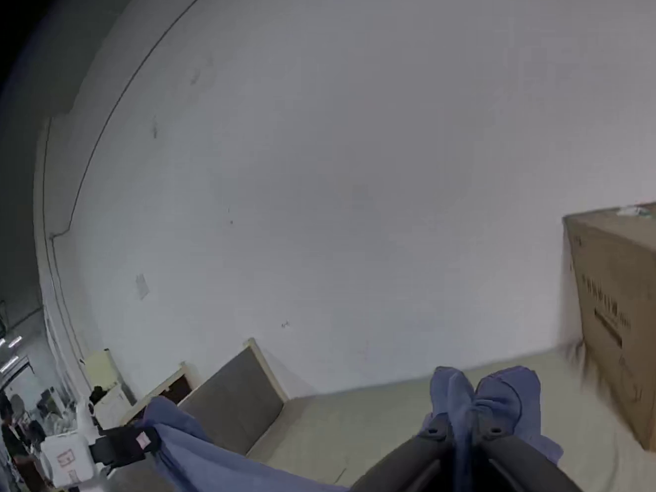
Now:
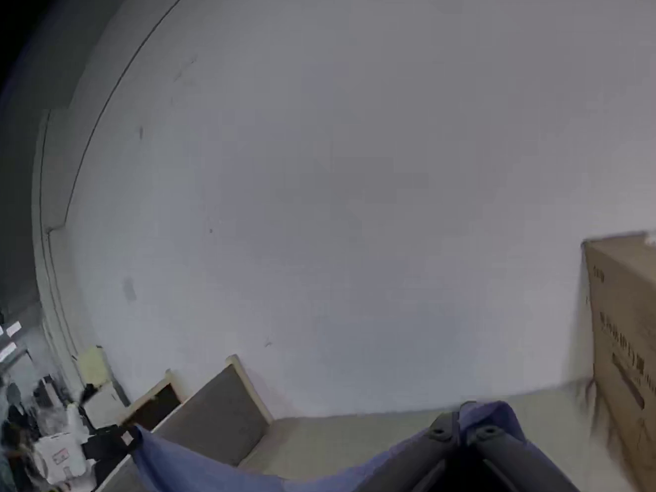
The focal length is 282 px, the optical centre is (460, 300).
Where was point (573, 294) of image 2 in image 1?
[558, 263]
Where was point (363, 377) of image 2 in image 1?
[374, 349]
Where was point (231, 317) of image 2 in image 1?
[248, 302]
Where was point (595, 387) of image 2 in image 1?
[584, 345]
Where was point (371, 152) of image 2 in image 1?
[380, 148]
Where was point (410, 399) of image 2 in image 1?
[417, 368]
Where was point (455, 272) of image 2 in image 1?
[454, 247]
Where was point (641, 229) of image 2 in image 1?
[616, 206]
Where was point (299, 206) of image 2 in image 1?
[316, 196]
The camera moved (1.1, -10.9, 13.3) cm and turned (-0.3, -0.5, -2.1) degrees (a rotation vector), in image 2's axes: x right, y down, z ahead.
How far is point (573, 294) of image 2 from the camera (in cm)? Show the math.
In image 1: (558, 263)
Lens distortion: too large to triangulate
Depth ≈ 85.7 cm
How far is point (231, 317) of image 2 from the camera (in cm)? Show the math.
In image 1: (248, 302)
Lens distortion: too large to triangulate
Depth ≈ 97.9 cm
